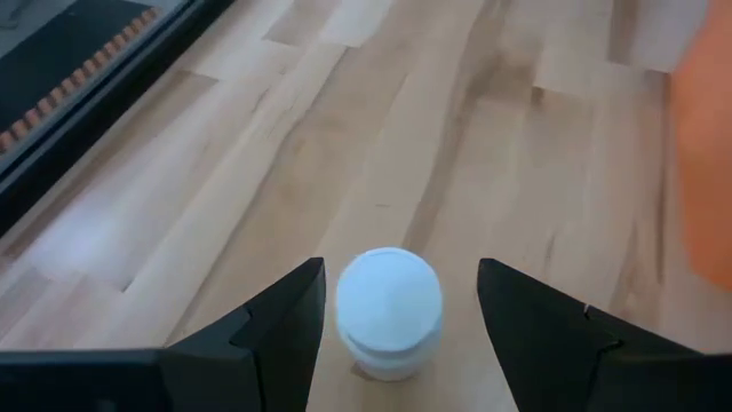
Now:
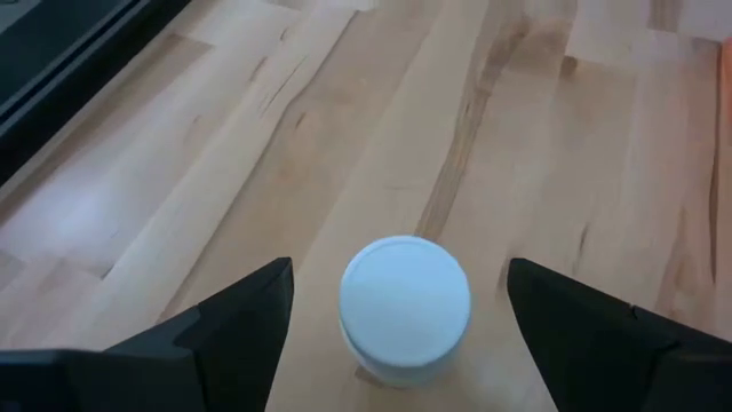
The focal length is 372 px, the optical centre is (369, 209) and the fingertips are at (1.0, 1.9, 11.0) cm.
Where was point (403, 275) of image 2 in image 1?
[387, 280]
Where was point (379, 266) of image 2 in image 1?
[368, 272]
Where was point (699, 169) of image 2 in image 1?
[648, 186]
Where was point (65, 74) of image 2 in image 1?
[82, 114]
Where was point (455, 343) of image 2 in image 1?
[429, 333]
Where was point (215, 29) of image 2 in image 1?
[220, 65]
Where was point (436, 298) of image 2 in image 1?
[413, 297]
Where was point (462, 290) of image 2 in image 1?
[435, 292]
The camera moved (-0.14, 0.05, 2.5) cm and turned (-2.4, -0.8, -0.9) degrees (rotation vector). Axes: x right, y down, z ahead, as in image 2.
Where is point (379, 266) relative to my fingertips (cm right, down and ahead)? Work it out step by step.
Same point in image 1: (368, 272)
Lens distortion: small
With the camera's turn undone = (368, 272) rotated by (2.4, 0.8, 0.9) degrees = (372, 256)
Shift in y = 256 - 266 = -10 px
Pixels from centre = 256 - 209 = 47 px
Depth = (focal length * move down - pixels from centre * move ahead) / shift = (372 * 0.05 - 47 * 2.5) / (-10) = (18.6 - 117.5) / (-10) = -98.9 / (-10) = 9.9 cm
Right of the camera = (x - centre x) * depth / focal length = (379 - 369) * 9.9 / 372 = 0.3 cm
Down from the camera = (y - centre y) * depth / focal length = (266 - 209) * 9.9 / 372 = 1.5 cm
From the fingertips = (right, down, depth) - fingertips = (0.3, 1.5, 9.9) - (1.0, 1.9, 11.0) = (-0.7, -0.4, -1.1) cm
Would closing now pinch that exact spot? yes
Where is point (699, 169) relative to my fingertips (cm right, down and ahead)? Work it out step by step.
Same point in image 1: (648, 186)
Lens distortion: small
With the camera's turn undone = (648, 186) rotated by (2.4, 0.8, 0.9) degrees = (658, 174)
Shift in x = 658 - 699 = -41 px
Pixels from centre = 658 - 369 = 289 px
Depth = (focal length * move right - pixels from centre * move ahead) / shift = (372 * (-0.14) - 289 * 2.5) / (-41) = (-52.08 - 722.5) / (-41) = -774.58 / (-41) = 18.9 cm
Right of the camera ~ 17.0 cm
Down from the camera ~ -2.0 cm
From the fingertips = (right, down, depth) - fingertips = (17.0, -2.0, 18.9) - (1.0, 1.9, 11.0) = (16.0, -3.9, 7.9) cm
Would closing now pinch that exact spot? no
